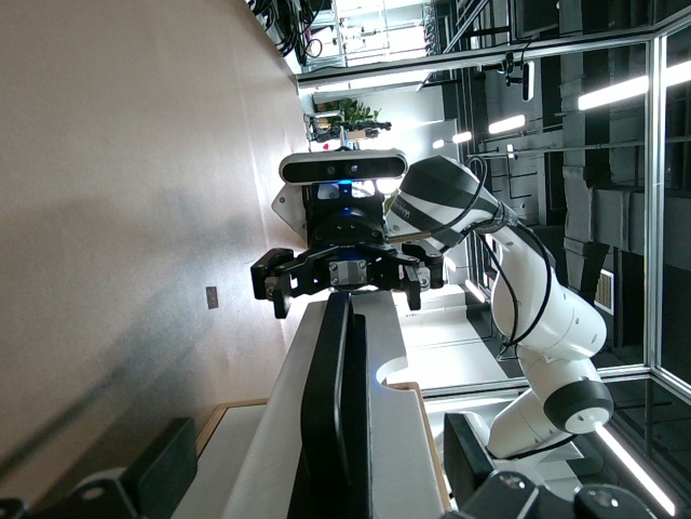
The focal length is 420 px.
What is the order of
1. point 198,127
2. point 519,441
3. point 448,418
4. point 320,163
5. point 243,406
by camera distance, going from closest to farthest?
point 448,418
point 320,163
point 243,406
point 198,127
point 519,441

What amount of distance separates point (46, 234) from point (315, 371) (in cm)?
17.4

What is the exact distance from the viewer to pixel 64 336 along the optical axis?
234mm

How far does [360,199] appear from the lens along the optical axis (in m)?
0.372

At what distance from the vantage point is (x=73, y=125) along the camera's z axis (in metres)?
0.264

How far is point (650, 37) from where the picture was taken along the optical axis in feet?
4.484

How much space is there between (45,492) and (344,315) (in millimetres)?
176

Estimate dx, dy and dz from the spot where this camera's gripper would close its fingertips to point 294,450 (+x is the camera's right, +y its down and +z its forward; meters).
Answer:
(-0.014, 0.019, 0.019)

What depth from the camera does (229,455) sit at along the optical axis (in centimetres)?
34.8

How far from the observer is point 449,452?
14.1cm

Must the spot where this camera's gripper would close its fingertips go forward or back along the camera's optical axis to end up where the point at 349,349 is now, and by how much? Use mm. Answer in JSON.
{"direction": "forward", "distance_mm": 87}

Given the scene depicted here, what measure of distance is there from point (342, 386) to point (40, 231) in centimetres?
18.4

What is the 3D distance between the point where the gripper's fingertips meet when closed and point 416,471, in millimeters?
52

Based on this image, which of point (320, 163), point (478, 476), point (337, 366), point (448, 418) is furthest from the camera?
point (320, 163)

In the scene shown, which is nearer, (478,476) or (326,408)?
(478,476)

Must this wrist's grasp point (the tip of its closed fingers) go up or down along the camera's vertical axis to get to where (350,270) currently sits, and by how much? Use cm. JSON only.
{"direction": "up", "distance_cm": 5.7}

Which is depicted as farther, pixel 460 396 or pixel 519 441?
pixel 460 396

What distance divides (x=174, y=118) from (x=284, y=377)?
1.008 ft

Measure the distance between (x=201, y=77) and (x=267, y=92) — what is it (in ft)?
1.348

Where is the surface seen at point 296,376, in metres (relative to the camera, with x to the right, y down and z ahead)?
(-0.030, 0.064, 0.238)

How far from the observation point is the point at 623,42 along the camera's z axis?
4.508 feet

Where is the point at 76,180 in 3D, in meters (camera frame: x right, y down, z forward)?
(-0.171, -0.053, 0.260)

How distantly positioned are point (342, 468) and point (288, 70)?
129.5 centimetres

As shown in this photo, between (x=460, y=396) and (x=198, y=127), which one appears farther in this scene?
(x=460, y=396)

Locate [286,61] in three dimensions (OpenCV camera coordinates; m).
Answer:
(-0.190, -0.619, 1.269)

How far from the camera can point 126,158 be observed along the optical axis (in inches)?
12.57

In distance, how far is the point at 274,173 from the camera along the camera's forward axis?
859mm
